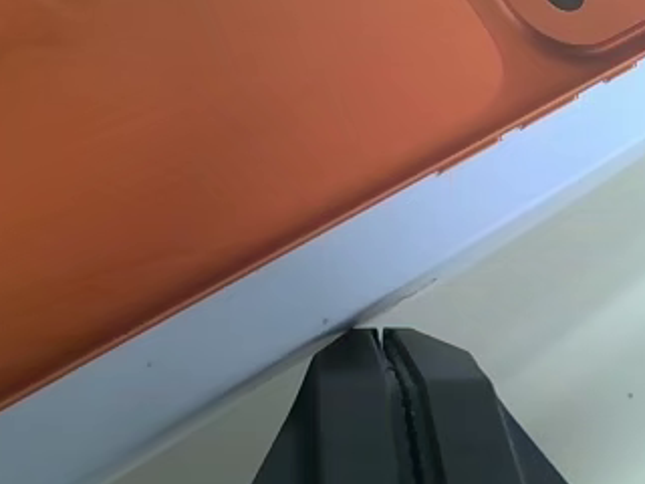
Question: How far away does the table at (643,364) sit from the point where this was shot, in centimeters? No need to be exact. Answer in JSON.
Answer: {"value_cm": 14}

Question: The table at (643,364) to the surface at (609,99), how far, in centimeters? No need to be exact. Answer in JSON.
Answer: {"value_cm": 5}

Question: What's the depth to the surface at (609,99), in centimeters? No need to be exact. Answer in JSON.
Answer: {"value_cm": 11}

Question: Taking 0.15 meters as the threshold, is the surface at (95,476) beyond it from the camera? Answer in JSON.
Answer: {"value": false}

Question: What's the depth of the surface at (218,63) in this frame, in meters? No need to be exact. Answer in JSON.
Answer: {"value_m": 0.10}

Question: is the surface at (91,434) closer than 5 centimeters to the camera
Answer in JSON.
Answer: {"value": false}

